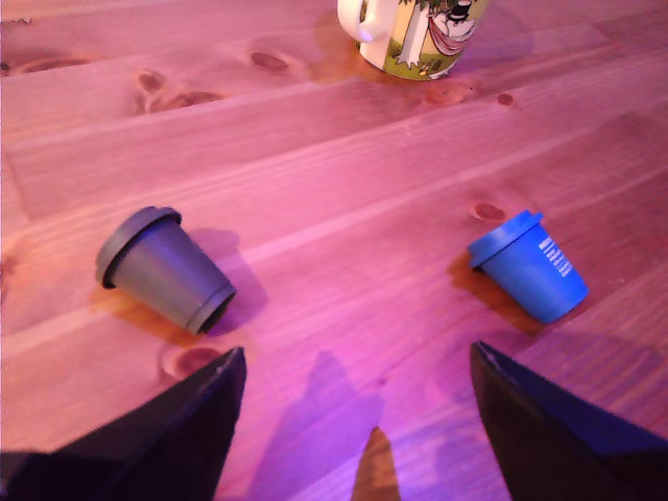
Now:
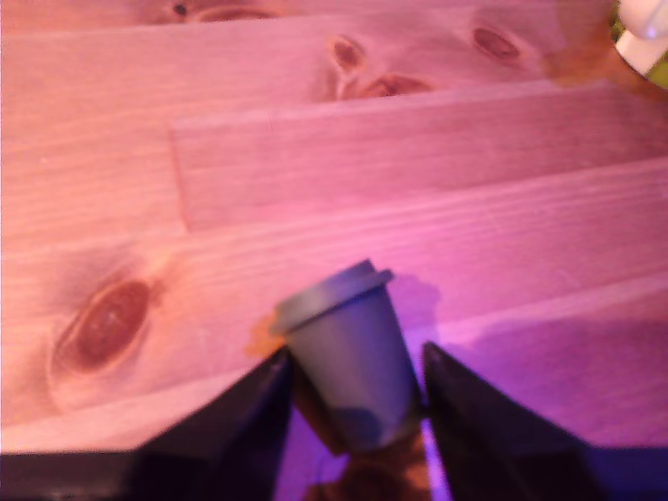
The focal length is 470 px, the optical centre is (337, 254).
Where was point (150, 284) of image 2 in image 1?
[3, 260]
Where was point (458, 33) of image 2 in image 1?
[239, 58]
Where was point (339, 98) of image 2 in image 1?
[148, 112]
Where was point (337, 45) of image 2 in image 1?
[142, 76]
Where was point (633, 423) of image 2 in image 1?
[390, 286]
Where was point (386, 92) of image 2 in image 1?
[186, 103]
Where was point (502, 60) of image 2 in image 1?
[275, 72]
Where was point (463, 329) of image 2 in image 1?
[263, 250]
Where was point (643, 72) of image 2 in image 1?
[381, 67]
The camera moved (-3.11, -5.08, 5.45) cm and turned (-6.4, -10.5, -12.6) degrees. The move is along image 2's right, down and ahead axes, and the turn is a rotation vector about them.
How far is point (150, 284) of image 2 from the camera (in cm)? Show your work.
Same point in image 1: (3, 260)
Lens distortion: small
Corrected for the turn = (3, 260) rotated by (6.4, 10.5, 12.6) degrees = (127, 152)
Parallax in y = 152 - 284 = -132 px
Pixels from centre = 152 - 254 = -102 px
Depth = (focal length * move down - pixels from centre * move ahead) / parallax = (470 * (-5.08) - (-102) * 5.45) / (-132) = (-2387.6 - (-555.9)) / (-132) = -1831.7 / (-132) = 13.9 cm
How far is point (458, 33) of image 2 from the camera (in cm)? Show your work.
Same point in image 1: (239, 58)
Lens distortion: small
Corrected for the turn = (239, 58) rotated by (6.4, 10.5, 12.6) degrees = (376, -12)
Parallax in x = 376 - 458 = -82 px
Pixels from centre = 376 - 337 = 39 px
Depth = (focal length * move right - pixels from centre * move ahead) / parallax = (470 * (-3.11) - 39 * 5.45) / (-82) = (-1461.7 - 212.55) / (-82) = -1674.25 / (-82) = 20.4 cm
